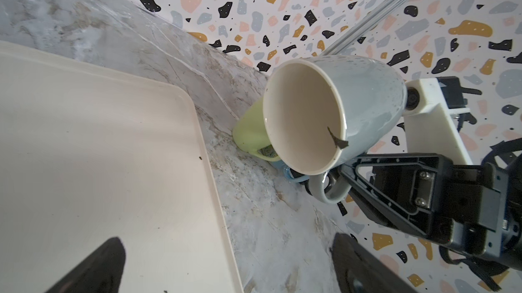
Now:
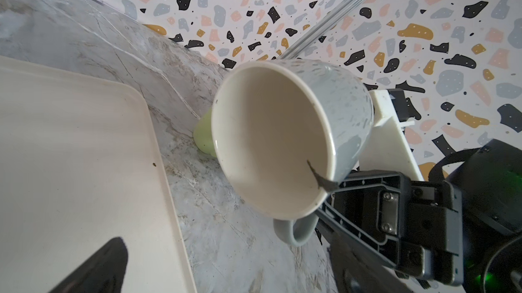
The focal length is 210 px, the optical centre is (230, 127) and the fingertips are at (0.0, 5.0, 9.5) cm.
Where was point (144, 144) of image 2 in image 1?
[191, 139]
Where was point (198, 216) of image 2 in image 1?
[237, 208]
